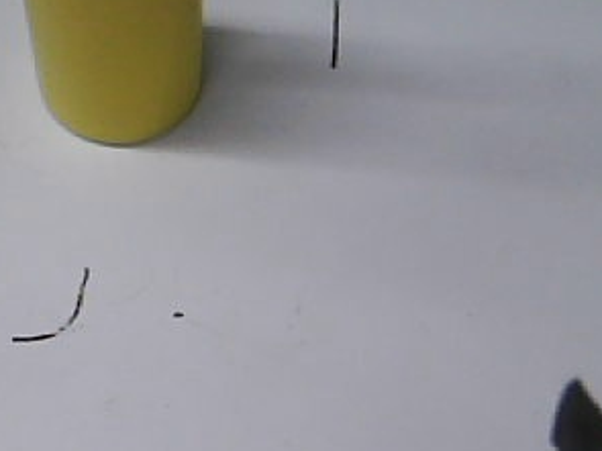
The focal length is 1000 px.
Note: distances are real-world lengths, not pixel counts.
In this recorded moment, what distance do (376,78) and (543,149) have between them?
7.1 centimetres

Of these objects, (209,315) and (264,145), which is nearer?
(209,315)

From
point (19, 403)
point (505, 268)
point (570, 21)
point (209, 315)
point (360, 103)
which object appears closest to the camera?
point (19, 403)

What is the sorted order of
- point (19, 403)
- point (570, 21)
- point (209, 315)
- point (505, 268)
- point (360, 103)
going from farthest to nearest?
point (570, 21) → point (360, 103) → point (505, 268) → point (209, 315) → point (19, 403)

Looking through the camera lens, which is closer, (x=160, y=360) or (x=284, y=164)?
(x=160, y=360)

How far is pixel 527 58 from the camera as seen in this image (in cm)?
42.7

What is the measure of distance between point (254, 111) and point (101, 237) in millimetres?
82

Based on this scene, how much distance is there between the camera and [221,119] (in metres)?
0.393

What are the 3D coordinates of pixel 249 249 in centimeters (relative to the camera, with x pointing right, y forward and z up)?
(-1.9, 36.3, -0.9)

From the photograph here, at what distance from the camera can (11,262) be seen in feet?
1.145

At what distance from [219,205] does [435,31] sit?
0.127 metres

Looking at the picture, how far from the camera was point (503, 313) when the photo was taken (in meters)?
0.361

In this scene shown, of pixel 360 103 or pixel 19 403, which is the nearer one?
pixel 19 403

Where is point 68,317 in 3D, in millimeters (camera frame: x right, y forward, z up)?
(-80, 341, -32)

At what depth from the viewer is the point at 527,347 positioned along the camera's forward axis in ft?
1.164

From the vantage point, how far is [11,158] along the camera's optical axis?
1.218ft

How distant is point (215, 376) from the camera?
0.336 m

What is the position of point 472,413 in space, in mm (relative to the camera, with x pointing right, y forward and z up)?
(57, 339, -62)

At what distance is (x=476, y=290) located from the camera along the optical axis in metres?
0.364

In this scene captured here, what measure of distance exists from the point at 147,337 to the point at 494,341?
0.120 m

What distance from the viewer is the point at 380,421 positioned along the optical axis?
0.334 metres

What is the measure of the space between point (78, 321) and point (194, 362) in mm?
43

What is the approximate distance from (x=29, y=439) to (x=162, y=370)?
0.048m
